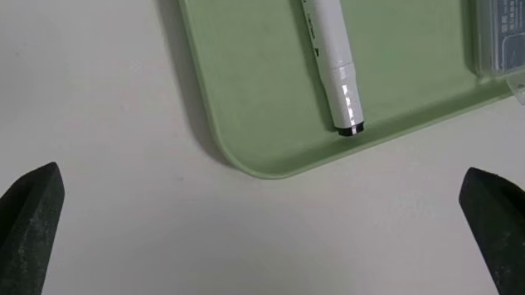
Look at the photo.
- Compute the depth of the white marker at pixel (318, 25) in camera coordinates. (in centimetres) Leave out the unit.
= 26.5
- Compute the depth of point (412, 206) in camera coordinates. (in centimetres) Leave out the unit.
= 32.5
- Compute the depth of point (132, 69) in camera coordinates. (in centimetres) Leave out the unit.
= 24.3
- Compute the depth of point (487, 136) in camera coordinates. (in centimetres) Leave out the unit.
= 34.2
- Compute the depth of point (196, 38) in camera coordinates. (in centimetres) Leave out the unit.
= 24.5
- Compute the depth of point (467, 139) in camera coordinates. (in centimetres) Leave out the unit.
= 33.5
